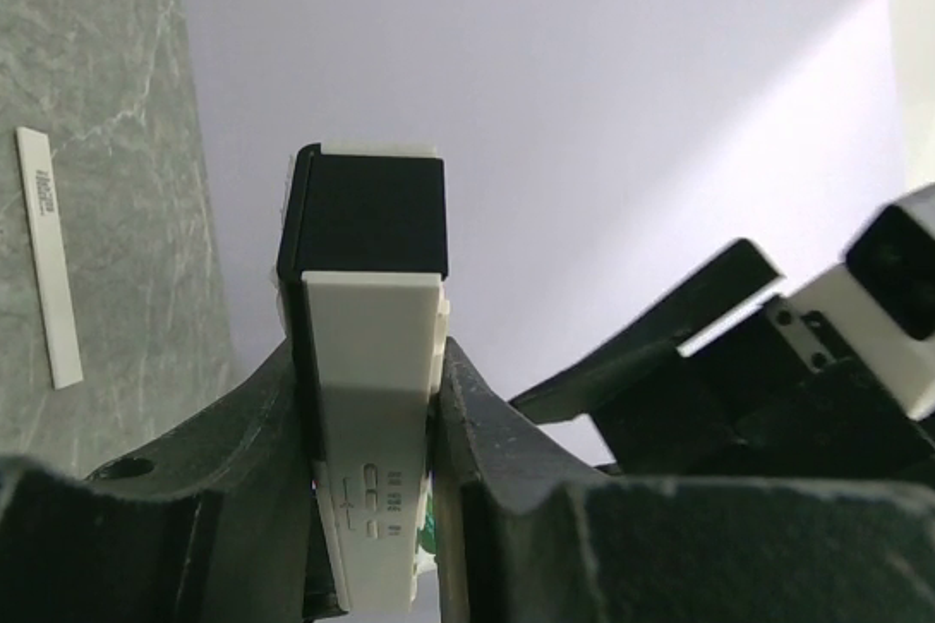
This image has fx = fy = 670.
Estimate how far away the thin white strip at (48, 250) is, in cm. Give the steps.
Physical span: about 15.1 cm
Edges: (31, 131), (68, 386)
Span in pixels = sqrt((68 - 31)^2 + (386 - 131)^2) = 258 px
Distance from the camera = focal length * physical span / span in pixels = 670 * 15.1 / 258 = 39.2 cm
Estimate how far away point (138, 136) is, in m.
0.569
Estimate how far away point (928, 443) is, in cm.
21.3
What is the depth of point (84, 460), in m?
0.402
